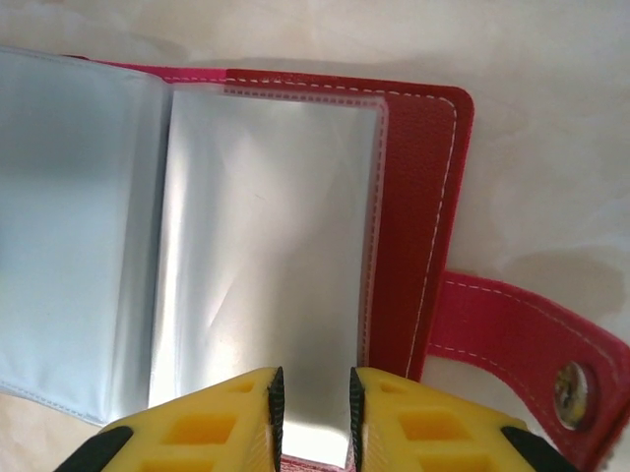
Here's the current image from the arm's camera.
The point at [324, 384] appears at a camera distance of 4 in.
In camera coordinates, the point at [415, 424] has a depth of 3 in.
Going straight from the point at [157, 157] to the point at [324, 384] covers 3 in.
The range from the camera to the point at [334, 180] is 4 in.
